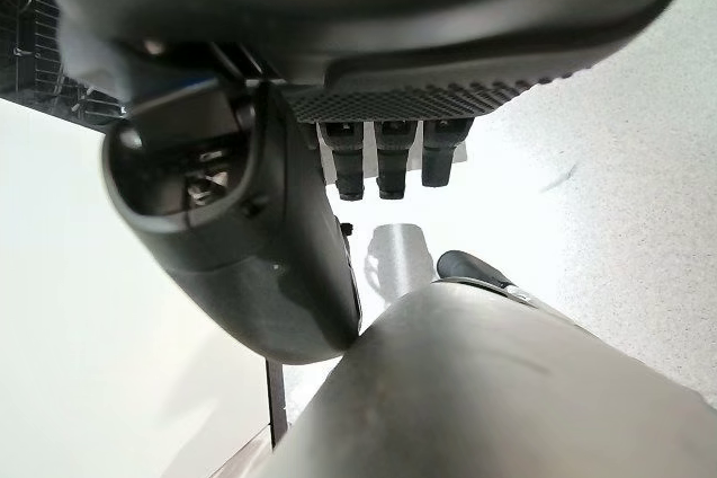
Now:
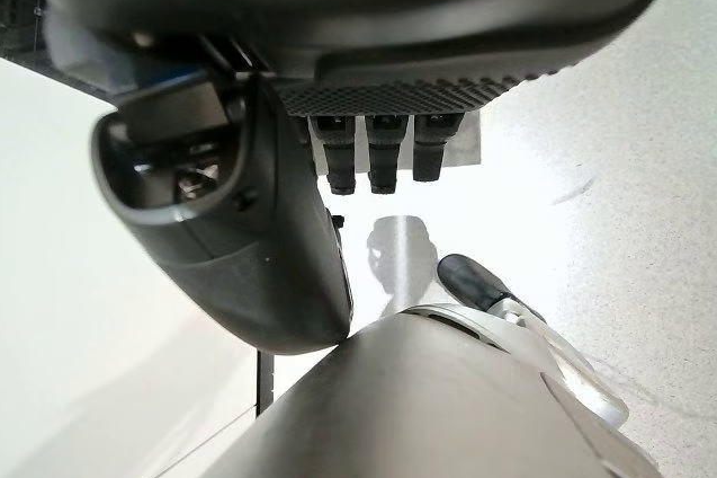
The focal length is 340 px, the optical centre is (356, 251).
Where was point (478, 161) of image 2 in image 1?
[465, 158]
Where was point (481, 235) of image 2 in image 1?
[475, 229]
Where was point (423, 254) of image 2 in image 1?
[422, 256]
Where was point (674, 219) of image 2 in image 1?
[659, 194]
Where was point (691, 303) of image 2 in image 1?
[685, 274]
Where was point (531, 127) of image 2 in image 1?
[512, 121]
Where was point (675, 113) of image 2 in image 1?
[647, 94]
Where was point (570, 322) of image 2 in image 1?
[571, 306]
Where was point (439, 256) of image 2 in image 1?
[437, 254]
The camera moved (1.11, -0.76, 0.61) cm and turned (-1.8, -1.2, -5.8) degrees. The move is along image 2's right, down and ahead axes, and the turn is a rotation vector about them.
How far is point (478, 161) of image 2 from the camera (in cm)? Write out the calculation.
Same point in image 1: (465, 158)
Lens distortion: small
Corrected for the turn = (465, 158) rotated by (1.8, 1.2, 5.8) degrees = (483, 158)
Parallax in x = 483 - 478 = 5 px, too small to triangulate
Depth by eye ≈ 61.9 cm
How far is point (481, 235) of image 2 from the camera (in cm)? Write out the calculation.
Same point in image 1: (475, 229)
Lens distortion: small
Corrected for the turn = (475, 229) rotated by (1.8, 1.2, 5.8) degrees = (485, 231)
Parallax in x = 485 - 481 = 4 px, too small to triangulate
Depth by eye ≈ 61.4 cm
